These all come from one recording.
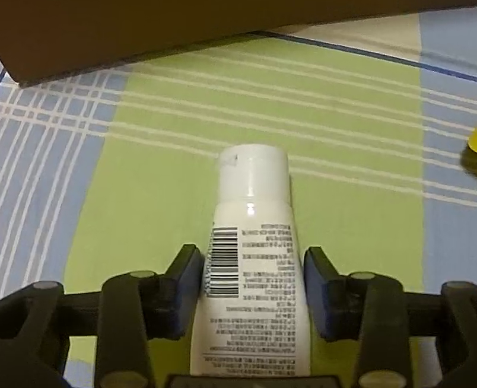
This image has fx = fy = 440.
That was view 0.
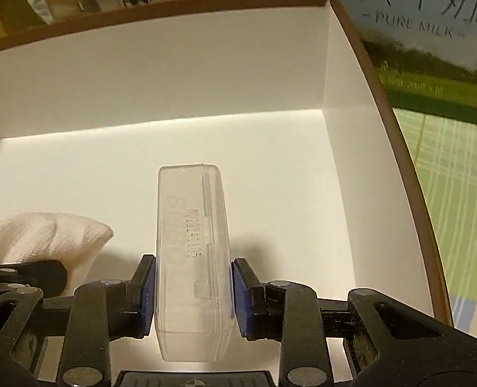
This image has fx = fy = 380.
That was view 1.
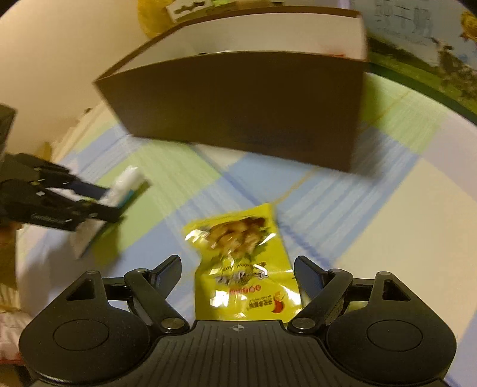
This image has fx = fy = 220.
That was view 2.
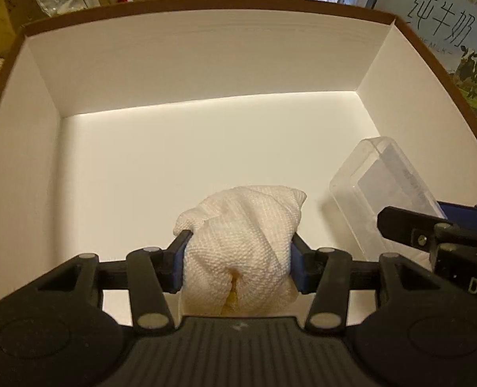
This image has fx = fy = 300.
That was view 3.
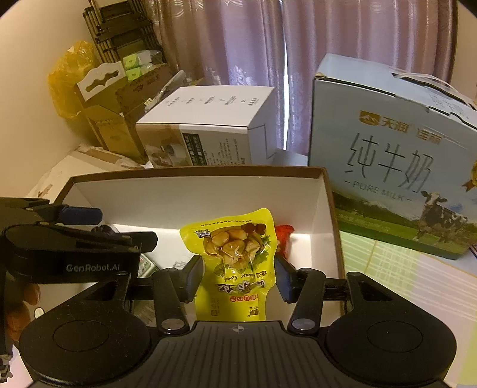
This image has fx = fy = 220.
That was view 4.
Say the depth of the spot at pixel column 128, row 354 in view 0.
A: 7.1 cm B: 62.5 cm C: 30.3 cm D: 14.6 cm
A: 7.1 cm
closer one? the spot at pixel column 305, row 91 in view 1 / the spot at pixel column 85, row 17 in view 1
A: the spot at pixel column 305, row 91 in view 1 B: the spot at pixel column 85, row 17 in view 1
B: the spot at pixel column 85, row 17 in view 1
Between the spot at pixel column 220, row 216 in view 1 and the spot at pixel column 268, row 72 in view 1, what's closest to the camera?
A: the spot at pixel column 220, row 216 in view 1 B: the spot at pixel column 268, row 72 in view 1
A: the spot at pixel column 220, row 216 in view 1
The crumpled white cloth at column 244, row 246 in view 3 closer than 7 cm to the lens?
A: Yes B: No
B: No
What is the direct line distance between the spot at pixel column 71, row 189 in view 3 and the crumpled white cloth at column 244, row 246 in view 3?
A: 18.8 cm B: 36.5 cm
A: 18.8 cm
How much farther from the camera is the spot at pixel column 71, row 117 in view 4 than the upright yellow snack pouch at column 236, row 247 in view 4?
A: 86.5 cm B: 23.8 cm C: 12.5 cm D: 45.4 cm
A: 86.5 cm
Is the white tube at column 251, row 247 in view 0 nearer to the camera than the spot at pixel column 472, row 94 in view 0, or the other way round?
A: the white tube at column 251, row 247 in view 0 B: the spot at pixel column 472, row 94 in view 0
A: the white tube at column 251, row 247 in view 0
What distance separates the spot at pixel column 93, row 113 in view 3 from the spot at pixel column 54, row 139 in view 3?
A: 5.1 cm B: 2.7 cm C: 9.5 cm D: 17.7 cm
A: 5.1 cm
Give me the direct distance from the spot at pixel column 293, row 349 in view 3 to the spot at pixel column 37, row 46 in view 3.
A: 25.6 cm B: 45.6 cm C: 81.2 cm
A: 25.6 cm
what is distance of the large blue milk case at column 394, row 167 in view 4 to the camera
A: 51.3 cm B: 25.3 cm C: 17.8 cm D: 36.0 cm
C: 17.8 cm
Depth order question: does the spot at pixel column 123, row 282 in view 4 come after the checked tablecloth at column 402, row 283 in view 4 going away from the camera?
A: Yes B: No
B: No
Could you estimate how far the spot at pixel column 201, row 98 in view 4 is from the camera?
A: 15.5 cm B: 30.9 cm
B: 30.9 cm
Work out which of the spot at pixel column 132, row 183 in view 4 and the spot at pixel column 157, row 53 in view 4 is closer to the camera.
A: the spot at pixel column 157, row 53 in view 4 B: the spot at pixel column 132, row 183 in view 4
B: the spot at pixel column 132, row 183 in view 4
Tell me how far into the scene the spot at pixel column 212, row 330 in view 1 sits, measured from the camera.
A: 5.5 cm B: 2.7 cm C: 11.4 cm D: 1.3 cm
C: 11.4 cm
